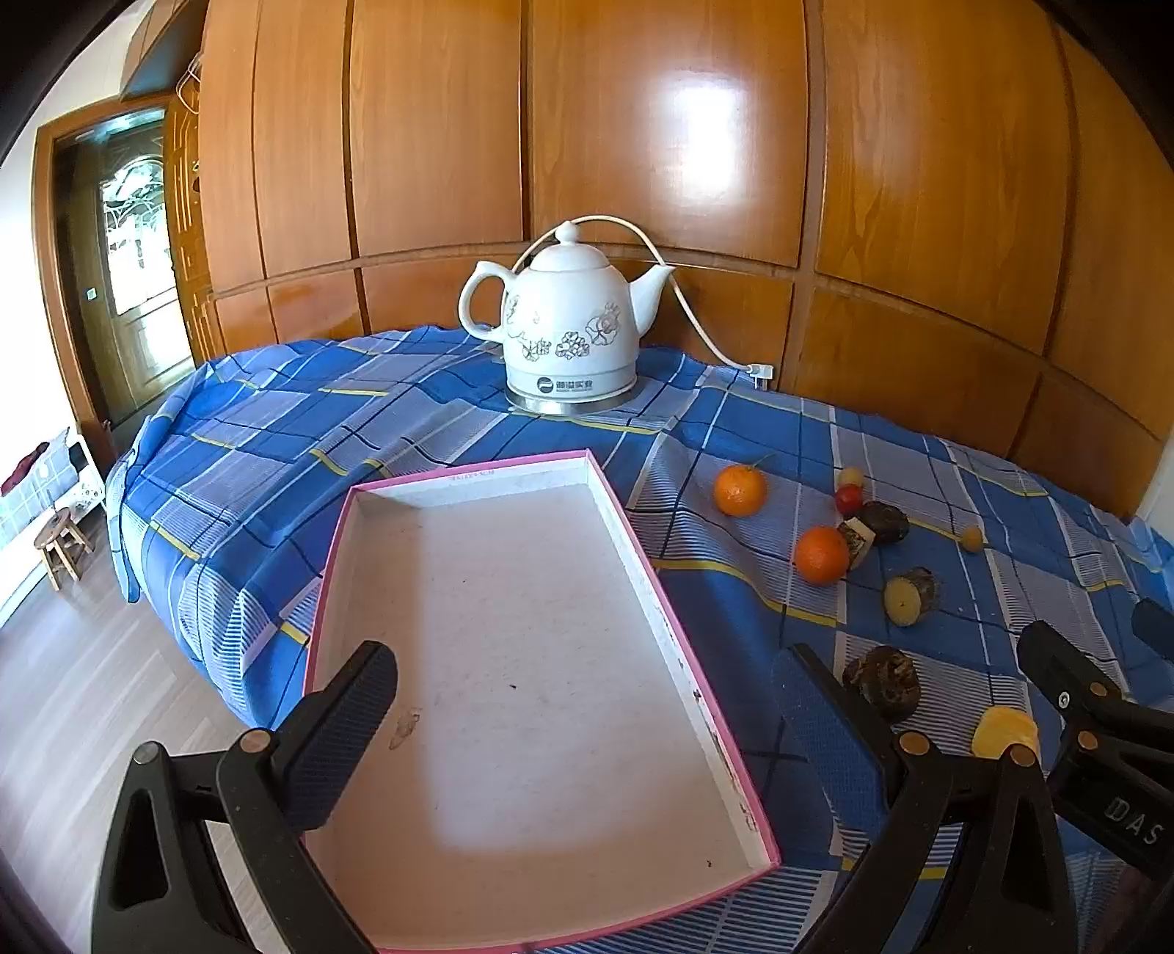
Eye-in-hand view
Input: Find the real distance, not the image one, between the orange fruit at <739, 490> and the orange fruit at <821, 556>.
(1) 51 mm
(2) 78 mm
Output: (2) 78 mm
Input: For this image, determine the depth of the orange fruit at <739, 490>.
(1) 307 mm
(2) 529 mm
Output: (1) 307 mm
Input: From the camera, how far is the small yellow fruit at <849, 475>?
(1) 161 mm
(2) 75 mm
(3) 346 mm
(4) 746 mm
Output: (3) 346 mm
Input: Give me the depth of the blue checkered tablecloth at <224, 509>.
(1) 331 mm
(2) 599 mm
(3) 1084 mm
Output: (1) 331 mm
